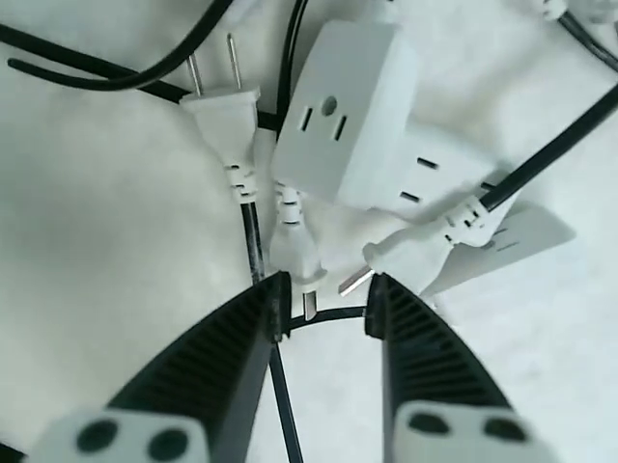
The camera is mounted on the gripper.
[request] How far off is the outlet block located at column 356, row 126 from the small plug located at column 294, row 253? Roughly is fine.
[reply] 58 millimeters
[request] Give the depth of the spot at pixel column 294, row 47 relative to the camera. Roughly is fine.
[reply] 140 millimeters
[request] Camera distance of the outlet block located at column 356, row 126? Roughly is fine.
[reply] 125 millimeters
[request] The spot at pixel column 368, row 370 is it farther from camera than the small plug located at column 294, row 253?
[reply] yes
[request] Has the spot at pixel column 452, row 319 got more than 200 millimeters of space between it and the camera?
[reply] no
[request] How far does the camera sit from the spot at pixel column 264, row 120? Roughly is fine.
[reply] 151 millimeters
[request] Say the depth of the spot at pixel column 57, row 276. Roughly is fine.
[reply] 183 millimeters
[request] Find the real distance, not the image one, between the spot at pixel column 452, row 319 and the spot at pixel column 368, row 370. Roughly is fine.
[reply] 65 millimeters
